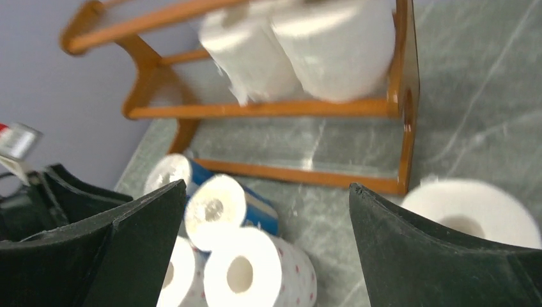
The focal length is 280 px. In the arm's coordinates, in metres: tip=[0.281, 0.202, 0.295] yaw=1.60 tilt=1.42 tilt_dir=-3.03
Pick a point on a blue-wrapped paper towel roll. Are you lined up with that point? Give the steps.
Blue-wrapped paper towel roll: at (176, 167)
Spot straight below the gripper: (375, 261)
Gap right in the picture ≈ -0.288 m
Gap up in the picture ≈ 0.158 m
Picture right, in the arm's axes = (cos(yaw), sin(yaw)) = (cos(1.60), sin(1.60)) = (-0.029, 1.000)
Picture up, in the arm's axes = (-sin(yaw), cos(yaw)) = (-1.000, -0.029)
Move = gap right · picture right + gap up · picture up = -0.288 · (-0.029, 1.000) + 0.158 · (-1.000, -0.029) = (-0.150, -0.293) m
New position = tip + move = (0.281, 0.202) + (-0.150, -0.293) = (0.131, -0.091) m
Length of the move = √((-0.150)² + (-0.293)²) = 0.329 m
Lined up (within 0.02 m)? 0.329 ≥ 0.02, so no
